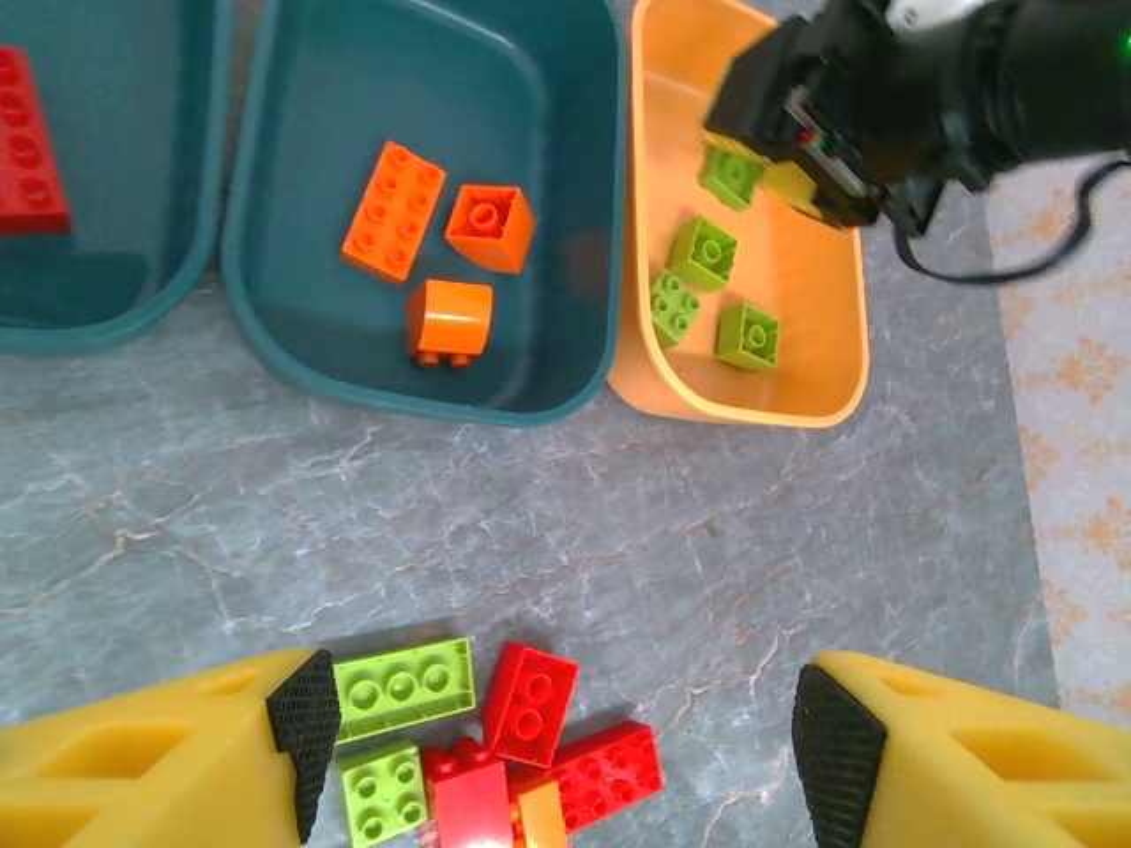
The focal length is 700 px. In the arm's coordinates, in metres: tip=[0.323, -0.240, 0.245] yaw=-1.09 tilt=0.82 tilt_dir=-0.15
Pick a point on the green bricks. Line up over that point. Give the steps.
Green bricks: pixel (707, 253)
Spot straight below the gripper: (276, 600)
Gap right in the picture ≈ 0.231 m
Gap up in the picture ≈ 0.196 m
Picture right, in the arm's axes = (cos(yaw), sin(yaw)) = (cos(-1.09), sin(-1.09)) = (0.462, -0.887)
Picture up, in the arm's axes = (-sin(yaw), cos(yaw)) = (0.887, 0.462)
Move = gap right × picture right + gap up × picture up = 0.231 × (0.462, -0.887) + 0.196 × (0.887, 0.462) = (0.281, -0.114) m
Target = tip + move = (0.323, -0.240) + (0.281, -0.114) = (0.604, -0.354) m
Distance to move = √(0.281² + (-0.114)²) = 0.303 m
Lined up before the move (within 0.02 m)? 0.303 ≥ 0.02, so no
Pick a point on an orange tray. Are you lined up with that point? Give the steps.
Orange tray: pixel (822, 265)
Spot straight below the gripper: (276, 600)
Gap right in the picture ≈ 0.299 m
Gap up in the picture ≈ 0.191 m
Picture right, in the arm's axes = (cos(yaw), sin(yaw)) = (cos(-1.09), sin(-1.09)) = (0.462, -0.887)
Picture up, in the arm's axes = (-sin(yaw), cos(yaw)) = (0.887, 0.462)
Move = gap right × picture right + gap up × picture up = 0.299 × (0.462, -0.887) + 0.191 × (0.887, 0.462) = (0.308, -0.177) m
Target = tip + move = (0.323, -0.240) + (0.308, -0.177) = (0.631, -0.417) m
Distance to move = √(0.308² + (-0.177)²) = 0.355 m
Lined up (within 0.02 m)? 0.355 ≥ 0.02, so no
